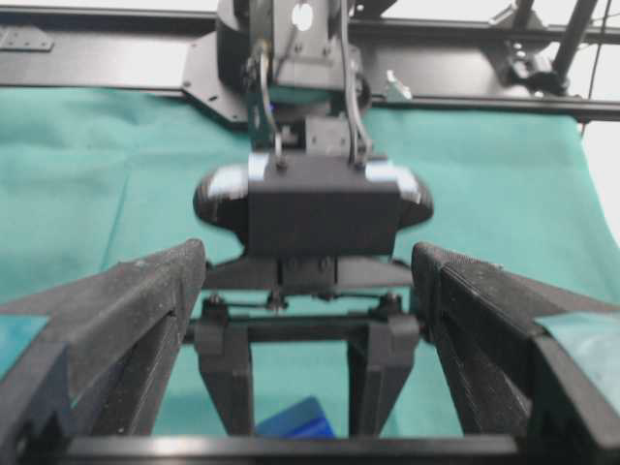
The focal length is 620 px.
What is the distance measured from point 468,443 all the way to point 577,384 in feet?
0.06

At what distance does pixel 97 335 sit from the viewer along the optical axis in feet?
0.32

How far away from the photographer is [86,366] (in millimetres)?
94

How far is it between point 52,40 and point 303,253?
62.3 centimetres

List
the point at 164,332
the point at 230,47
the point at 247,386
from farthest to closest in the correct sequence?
1. the point at 230,47
2. the point at 247,386
3. the point at 164,332

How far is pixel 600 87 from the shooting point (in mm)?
725

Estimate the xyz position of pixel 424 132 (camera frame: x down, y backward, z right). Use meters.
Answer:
(-0.102, -0.651, 0.133)

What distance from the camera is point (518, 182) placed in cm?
61.0

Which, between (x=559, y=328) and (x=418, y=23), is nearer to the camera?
(x=559, y=328)

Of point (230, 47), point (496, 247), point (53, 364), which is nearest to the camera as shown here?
point (53, 364)

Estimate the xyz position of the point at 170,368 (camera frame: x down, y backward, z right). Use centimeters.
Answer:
(3.2, -14.1, -2.9)

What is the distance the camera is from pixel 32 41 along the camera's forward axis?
0.74 m

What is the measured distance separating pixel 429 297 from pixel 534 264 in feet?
1.40

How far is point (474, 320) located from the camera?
0.400 ft

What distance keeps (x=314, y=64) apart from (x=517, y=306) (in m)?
0.20

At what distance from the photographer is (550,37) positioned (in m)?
0.79

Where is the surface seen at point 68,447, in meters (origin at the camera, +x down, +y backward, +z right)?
(0.031, -0.087, -0.033)

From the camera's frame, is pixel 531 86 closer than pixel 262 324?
No

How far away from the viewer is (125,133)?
0.63 metres

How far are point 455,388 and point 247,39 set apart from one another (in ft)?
1.70

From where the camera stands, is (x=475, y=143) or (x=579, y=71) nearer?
(x=475, y=143)

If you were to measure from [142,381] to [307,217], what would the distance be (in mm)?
123

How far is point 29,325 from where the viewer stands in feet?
0.31
